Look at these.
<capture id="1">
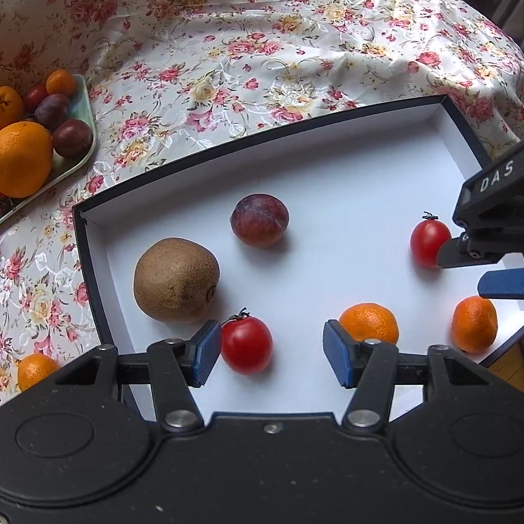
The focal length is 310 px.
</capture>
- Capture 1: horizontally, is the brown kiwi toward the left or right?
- left
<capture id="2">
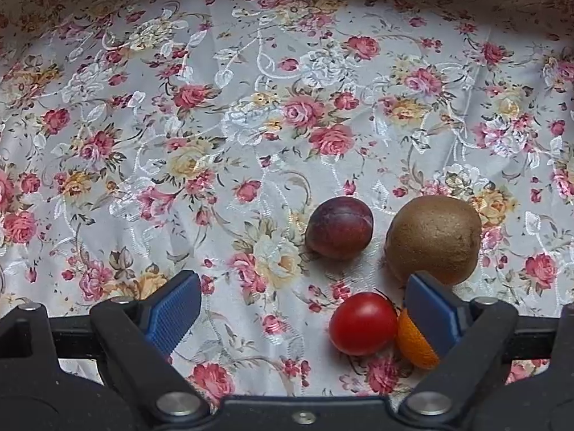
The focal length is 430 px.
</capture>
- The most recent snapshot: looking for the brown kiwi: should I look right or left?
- right
